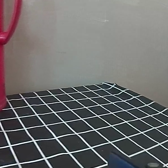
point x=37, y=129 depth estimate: 14 in
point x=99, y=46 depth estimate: 26 in
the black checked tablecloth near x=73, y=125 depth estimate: 15 in
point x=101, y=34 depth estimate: 25 in
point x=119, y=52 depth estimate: 28 in
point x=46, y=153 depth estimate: 11 in
